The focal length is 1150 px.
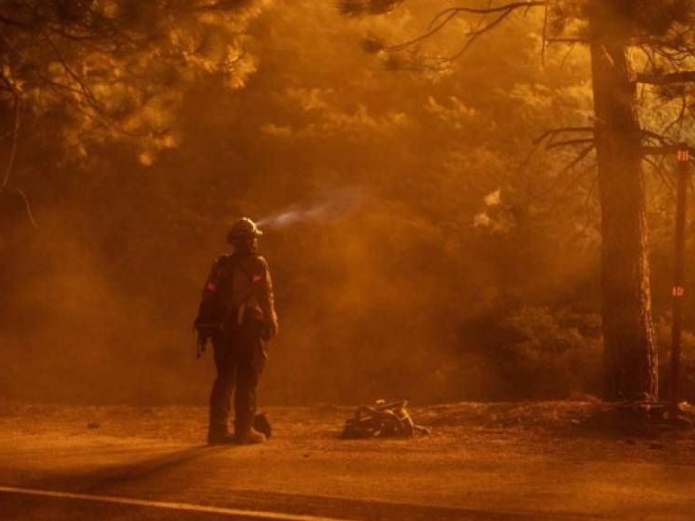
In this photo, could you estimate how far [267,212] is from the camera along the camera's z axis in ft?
76.2

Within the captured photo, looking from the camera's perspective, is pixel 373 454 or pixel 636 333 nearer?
pixel 373 454

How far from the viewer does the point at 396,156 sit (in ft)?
78.1

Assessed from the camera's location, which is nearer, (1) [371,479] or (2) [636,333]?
(1) [371,479]

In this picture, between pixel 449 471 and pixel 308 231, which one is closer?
pixel 449 471

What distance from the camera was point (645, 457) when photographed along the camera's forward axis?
10.2 meters

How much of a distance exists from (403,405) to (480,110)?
13547 mm

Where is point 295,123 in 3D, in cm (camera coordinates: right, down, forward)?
(-116, -304, 2559)

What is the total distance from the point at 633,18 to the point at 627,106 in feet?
4.47

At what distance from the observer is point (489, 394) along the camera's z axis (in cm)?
1870

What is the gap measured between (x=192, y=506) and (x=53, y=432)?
5.34 meters

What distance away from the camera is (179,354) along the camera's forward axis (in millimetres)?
21680

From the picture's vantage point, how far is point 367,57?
27.0 metres

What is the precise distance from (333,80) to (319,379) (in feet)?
30.6

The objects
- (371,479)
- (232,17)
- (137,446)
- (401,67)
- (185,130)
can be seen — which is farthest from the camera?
(185,130)

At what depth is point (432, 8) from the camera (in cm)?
2709

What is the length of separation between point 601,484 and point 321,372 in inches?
453

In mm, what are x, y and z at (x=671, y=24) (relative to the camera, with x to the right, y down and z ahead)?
(3299, -2405, 11702)

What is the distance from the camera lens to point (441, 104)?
25270mm

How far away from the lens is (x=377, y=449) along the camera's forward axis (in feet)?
35.9

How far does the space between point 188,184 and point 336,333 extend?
6124 mm

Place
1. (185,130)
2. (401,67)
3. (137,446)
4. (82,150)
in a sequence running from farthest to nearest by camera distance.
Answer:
1. (185,130)
2. (82,150)
3. (401,67)
4. (137,446)

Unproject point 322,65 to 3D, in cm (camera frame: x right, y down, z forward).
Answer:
(-60, -460, 2713)
